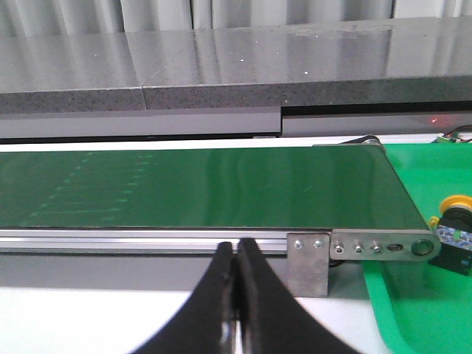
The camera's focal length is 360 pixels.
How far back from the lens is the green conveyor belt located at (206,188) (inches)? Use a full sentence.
The depth of the green conveyor belt located at (206,188) is 13.9 in.
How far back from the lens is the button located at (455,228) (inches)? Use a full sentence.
The depth of the button located at (455,228) is 13.1 in.
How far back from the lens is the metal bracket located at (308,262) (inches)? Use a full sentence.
The depth of the metal bracket located at (308,262) is 11.7 in.
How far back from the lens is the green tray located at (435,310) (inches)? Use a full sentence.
The depth of the green tray located at (435,310) is 11.3 in.
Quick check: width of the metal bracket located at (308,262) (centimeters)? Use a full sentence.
The real-world width of the metal bracket located at (308,262) is close to 3.3 cm.
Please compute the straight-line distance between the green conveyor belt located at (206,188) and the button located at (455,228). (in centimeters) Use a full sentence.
The vector from the green conveyor belt located at (206,188) to the button located at (455,228) has a length of 23.2 cm.
